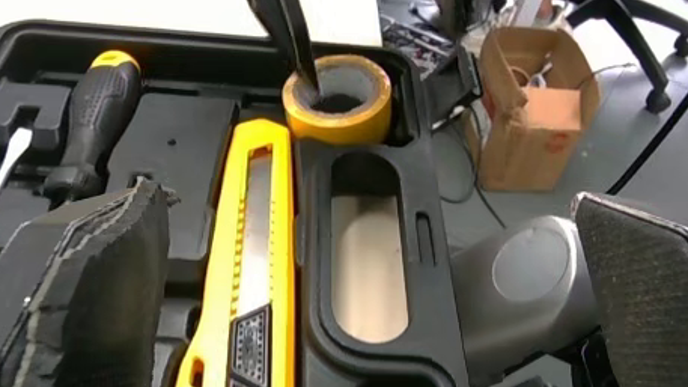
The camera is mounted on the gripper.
Q1. I'm about to grab the tape roll. How wide is it?
A. 8.8 cm B. 17.5 cm C. 2.2 cm D. 4.4 cm
A1. D.

